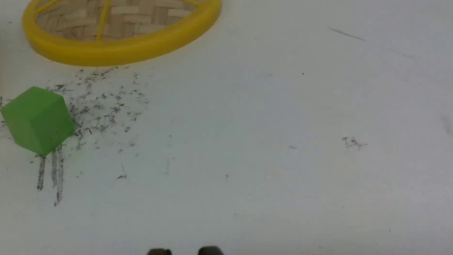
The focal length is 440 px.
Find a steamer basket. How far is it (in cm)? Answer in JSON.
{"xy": [92, 25], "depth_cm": 43.6}
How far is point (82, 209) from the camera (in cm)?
29.0
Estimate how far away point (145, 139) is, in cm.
33.5
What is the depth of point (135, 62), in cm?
42.1
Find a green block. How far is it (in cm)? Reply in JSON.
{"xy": [37, 115], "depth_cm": 31.6}
